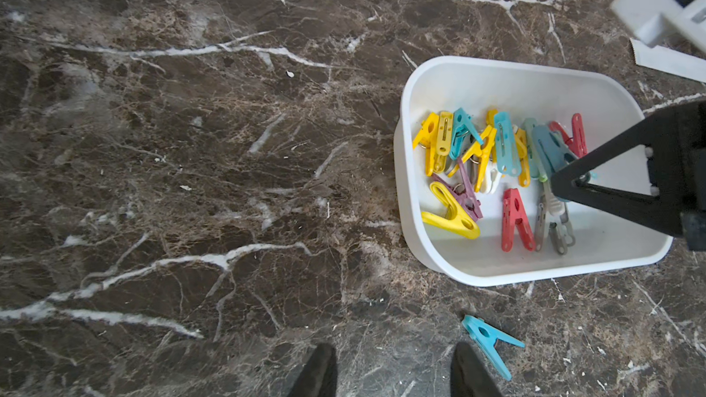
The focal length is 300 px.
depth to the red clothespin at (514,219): 27.5 cm
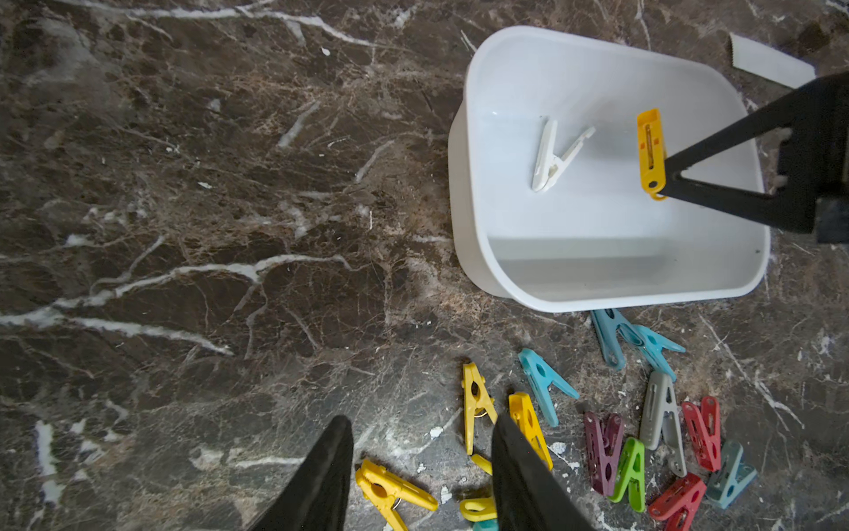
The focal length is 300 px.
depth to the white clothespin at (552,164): 23.7 cm
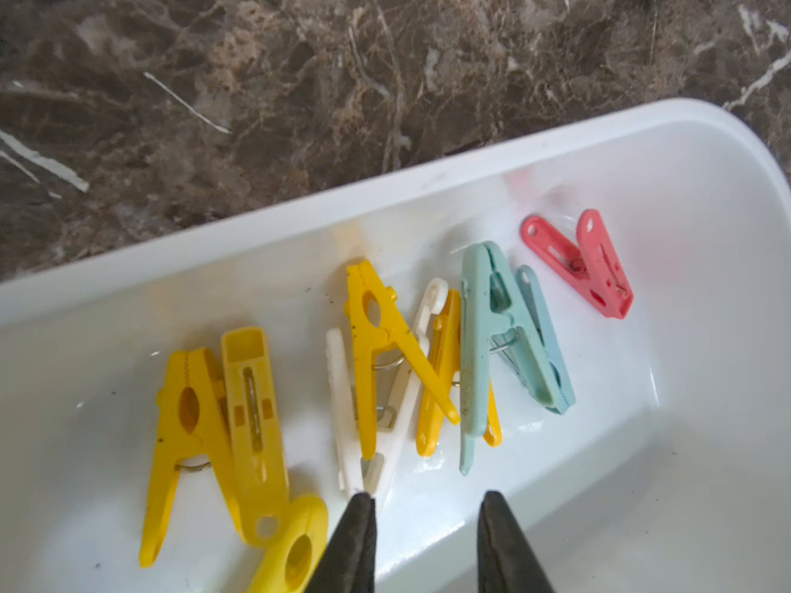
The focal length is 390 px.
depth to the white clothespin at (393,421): 12.7 cm
